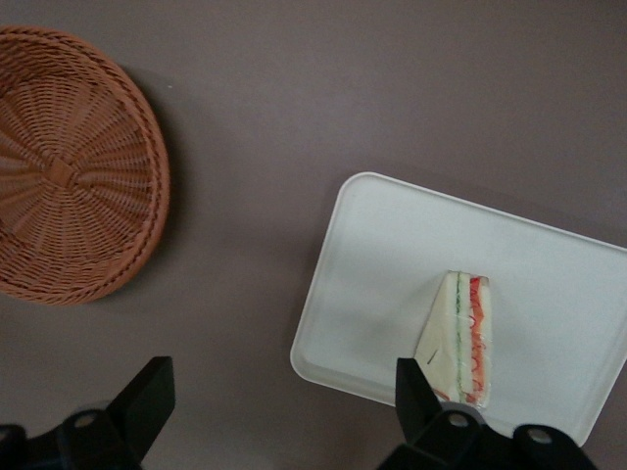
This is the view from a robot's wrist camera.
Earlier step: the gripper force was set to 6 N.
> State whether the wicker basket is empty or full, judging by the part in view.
Empty
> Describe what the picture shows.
A wrapped sandwich wedge sits on a white rectangular tray, with a round brown wicker basket to the left and black gripper fingers at the bottom edge.
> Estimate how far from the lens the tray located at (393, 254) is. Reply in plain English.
From the lens, the tray located at (393, 254) is about 44.9 cm away.
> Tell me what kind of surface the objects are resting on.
They are on a plain, smooth grey-brown surface.
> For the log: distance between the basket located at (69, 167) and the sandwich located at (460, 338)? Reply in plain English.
The vector from the basket located at (69, 167) to the sandwich located at (460, 338) has a length of 48.1 cm.
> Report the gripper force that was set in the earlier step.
The gripper force was set to 6 N.
